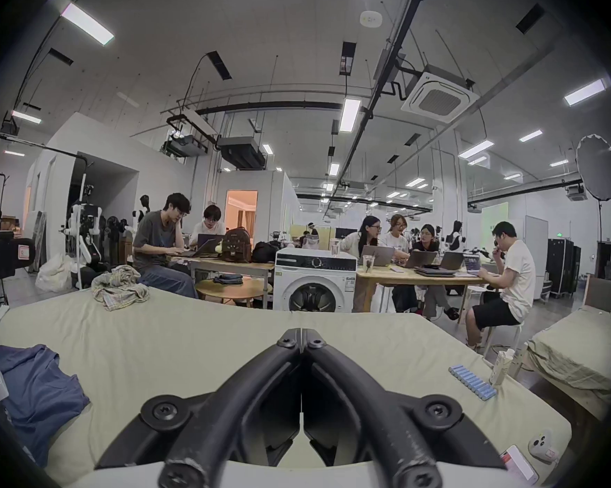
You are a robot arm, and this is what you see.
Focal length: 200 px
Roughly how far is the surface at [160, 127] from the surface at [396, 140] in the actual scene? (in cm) around 828.0 centimetres
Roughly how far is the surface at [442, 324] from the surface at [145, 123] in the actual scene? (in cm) around 858.3 centimetres
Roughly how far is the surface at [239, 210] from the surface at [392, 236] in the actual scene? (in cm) around 541.4 centimetres
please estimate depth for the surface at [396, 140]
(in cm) around 651.0 centimetres
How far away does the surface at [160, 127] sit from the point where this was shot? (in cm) around 425.8 centimetres
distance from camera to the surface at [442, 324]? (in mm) around 2003 millimetres
